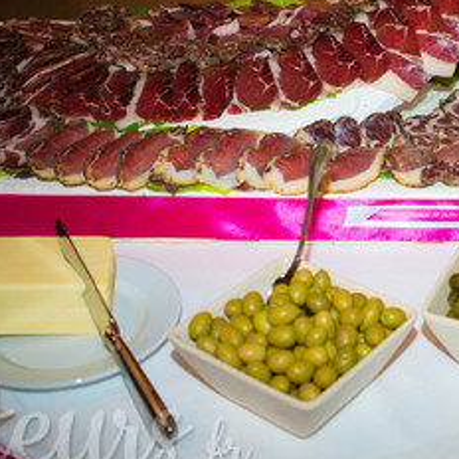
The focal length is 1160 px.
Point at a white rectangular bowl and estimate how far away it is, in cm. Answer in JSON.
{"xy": [264, 392], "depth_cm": 92.1}
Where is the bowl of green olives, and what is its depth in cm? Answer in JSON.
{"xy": [293, 343], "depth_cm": 96.3}
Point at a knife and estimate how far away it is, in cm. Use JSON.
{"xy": [119, 345], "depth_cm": 99.1}
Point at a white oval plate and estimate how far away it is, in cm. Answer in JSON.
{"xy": [78, 351], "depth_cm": 101.3}
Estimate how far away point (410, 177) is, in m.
1.228
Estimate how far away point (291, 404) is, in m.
0.910
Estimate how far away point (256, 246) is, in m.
1.225
